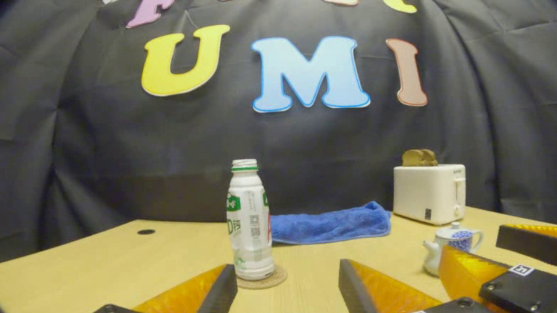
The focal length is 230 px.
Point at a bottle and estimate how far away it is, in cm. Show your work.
Pixel: (249, 219)
Opposite edges: (227, 223), (269, 218)
Size in pixels = √((269 − 227)² + (223 − 218)²) = 42 px
Physical size ≈ 6.4 cm
Depth = focal length × physical size / size in pixels = 230 × 6.4 / 42 = 35.0 cm
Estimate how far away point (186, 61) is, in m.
0.722
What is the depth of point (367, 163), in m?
0.717
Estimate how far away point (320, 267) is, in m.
0.372
